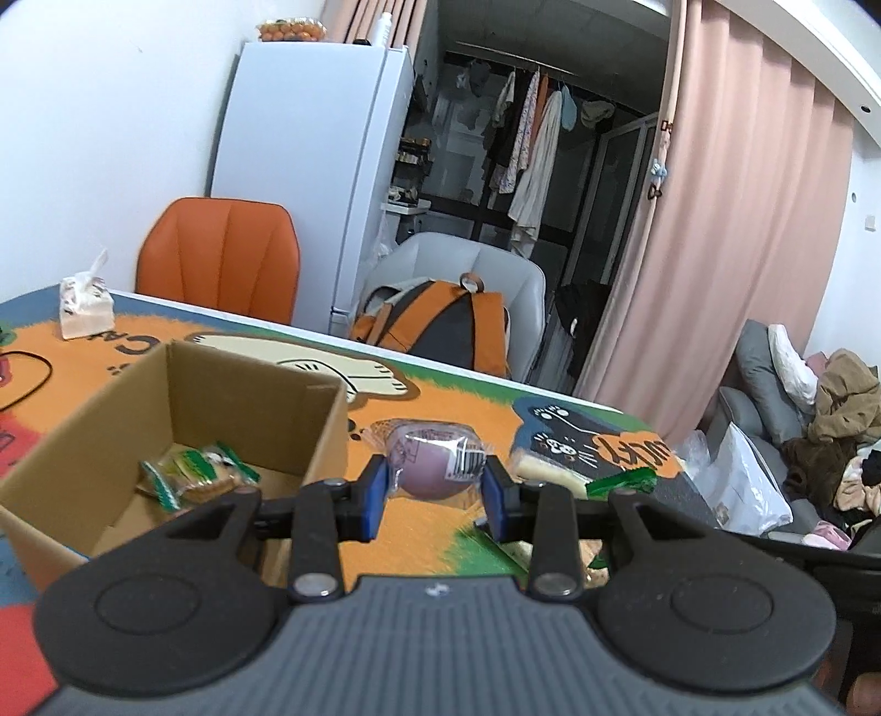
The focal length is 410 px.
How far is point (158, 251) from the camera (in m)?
0.891
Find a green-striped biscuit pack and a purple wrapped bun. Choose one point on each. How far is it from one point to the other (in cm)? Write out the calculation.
Green-striped biscuit pack: pixel (193, 477), depth ~ 24.7 cm
Purple wrapped bun: pixel (435, 466), depth ~ 14.2 cm
Difference across the image ~ 17.7 cm
Depth difference = 24.7 - 14.2 = 10.5 cm
Total distance = sqrt(difference across the image**2 + depth difference**2) = sqrt(17.7**2 + 10.5**2) = 20.6 cm
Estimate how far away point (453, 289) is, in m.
0.974
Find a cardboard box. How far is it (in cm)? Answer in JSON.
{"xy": [325, 435], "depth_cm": 22.3}
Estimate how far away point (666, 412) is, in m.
1.840
